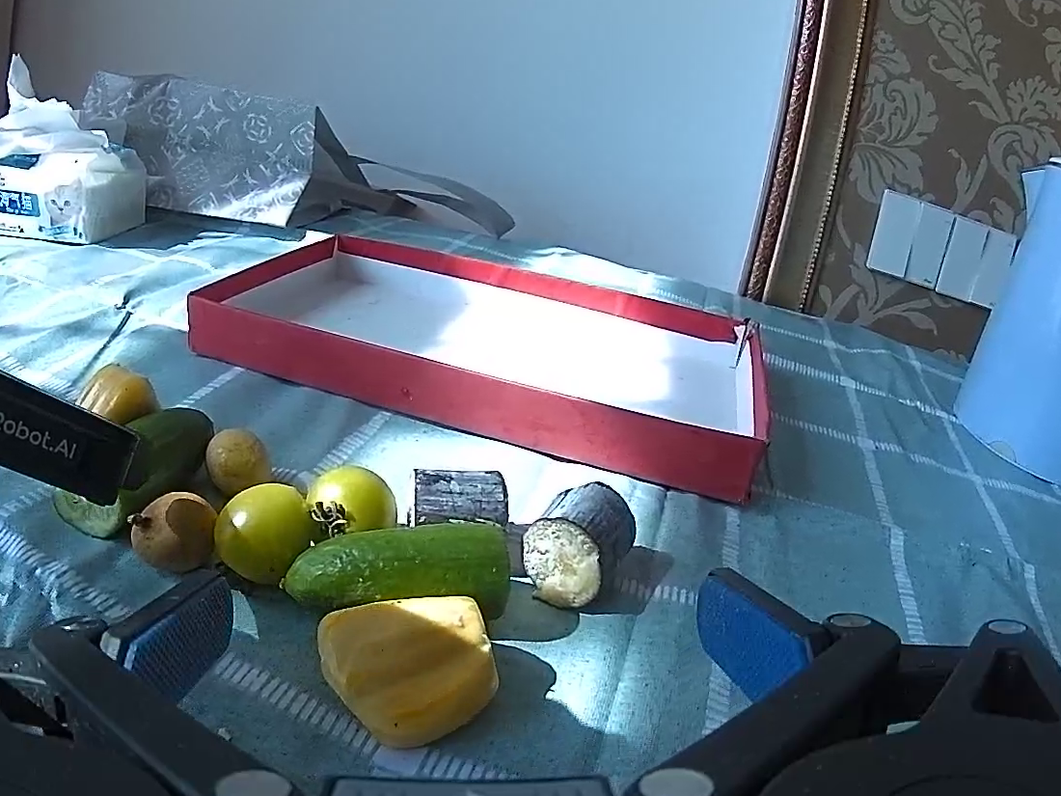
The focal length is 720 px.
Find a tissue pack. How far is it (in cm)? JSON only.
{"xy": [78, 199], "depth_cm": 53.7}
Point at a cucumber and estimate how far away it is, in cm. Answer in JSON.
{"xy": [432, 561], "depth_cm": 22.3}
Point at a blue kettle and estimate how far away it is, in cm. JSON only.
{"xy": [1053, 382], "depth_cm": 39.5}
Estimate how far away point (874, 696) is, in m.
0.075
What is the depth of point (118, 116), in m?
0.623
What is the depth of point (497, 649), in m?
0.230
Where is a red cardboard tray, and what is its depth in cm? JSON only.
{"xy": [560, 334], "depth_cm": 47.5}
